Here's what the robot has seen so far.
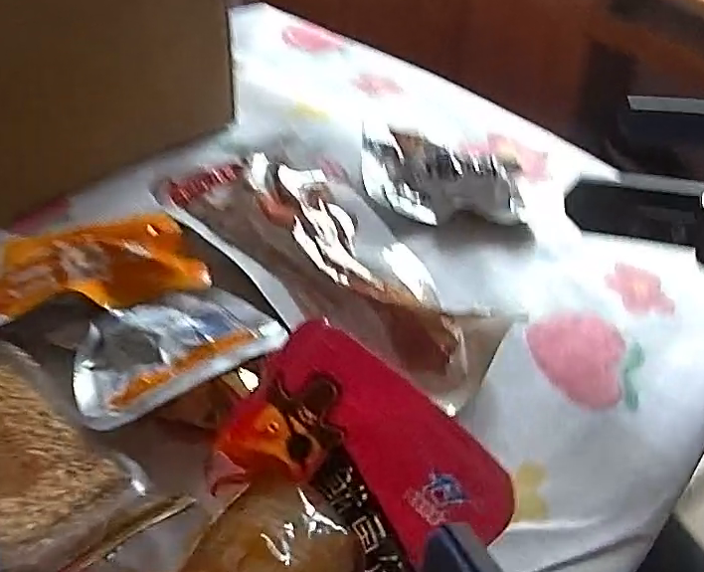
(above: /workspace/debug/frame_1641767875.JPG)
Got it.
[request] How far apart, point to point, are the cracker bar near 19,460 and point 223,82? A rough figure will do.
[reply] 0.23 m
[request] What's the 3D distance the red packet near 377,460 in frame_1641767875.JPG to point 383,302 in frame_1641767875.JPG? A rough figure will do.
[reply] 0.07 m
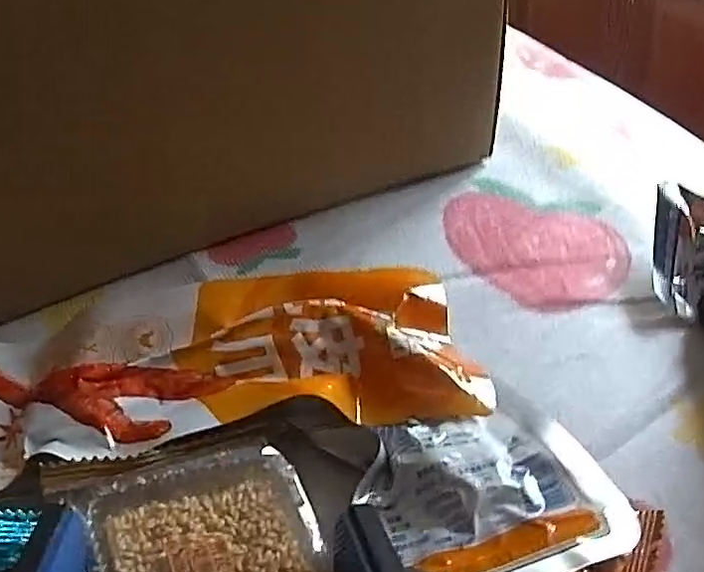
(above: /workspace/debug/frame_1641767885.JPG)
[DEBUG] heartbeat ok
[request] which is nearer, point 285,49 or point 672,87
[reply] Point 285,49
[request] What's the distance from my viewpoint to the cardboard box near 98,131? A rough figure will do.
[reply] 0.17 m
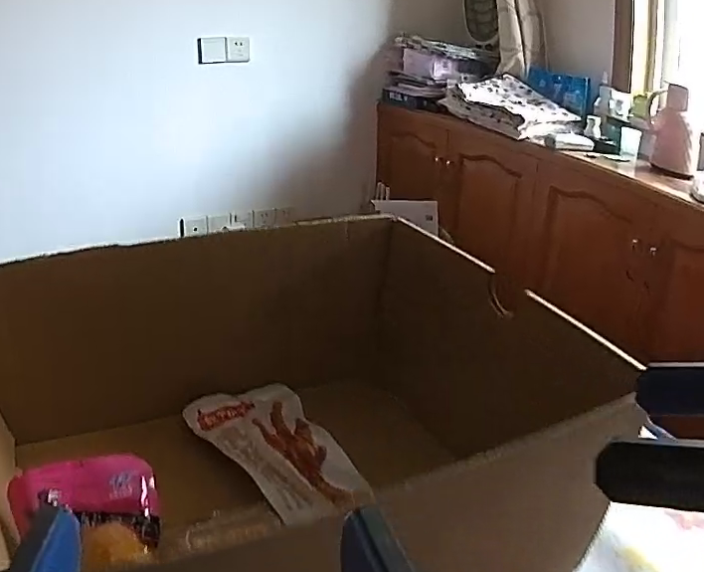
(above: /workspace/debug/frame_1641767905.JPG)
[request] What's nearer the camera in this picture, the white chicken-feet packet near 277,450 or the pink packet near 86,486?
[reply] The pink packet
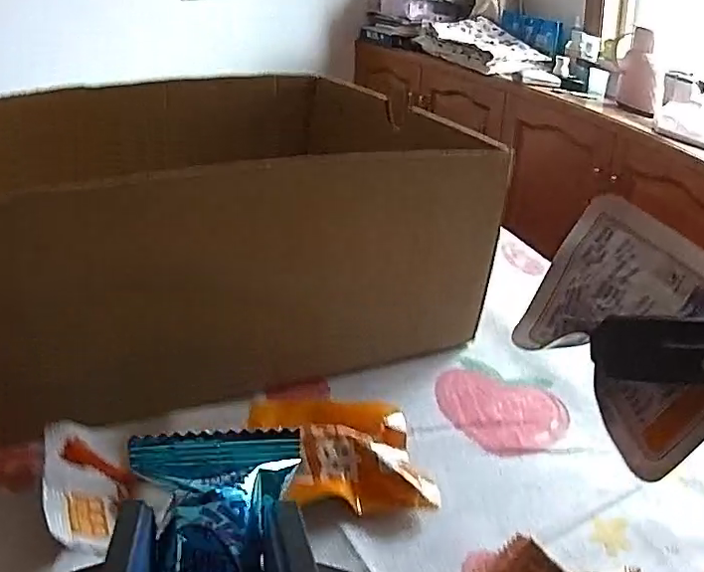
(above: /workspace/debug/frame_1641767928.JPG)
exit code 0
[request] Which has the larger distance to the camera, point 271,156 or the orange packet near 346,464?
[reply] Point 271,156
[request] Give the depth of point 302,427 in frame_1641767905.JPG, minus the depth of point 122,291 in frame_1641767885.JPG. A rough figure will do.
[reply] 0.16 m
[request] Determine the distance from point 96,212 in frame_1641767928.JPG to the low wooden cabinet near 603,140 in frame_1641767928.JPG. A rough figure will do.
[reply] 1.44 m
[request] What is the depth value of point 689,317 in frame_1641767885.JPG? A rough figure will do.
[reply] 0.20 m
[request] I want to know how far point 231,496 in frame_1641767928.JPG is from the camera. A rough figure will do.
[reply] 0.11 m
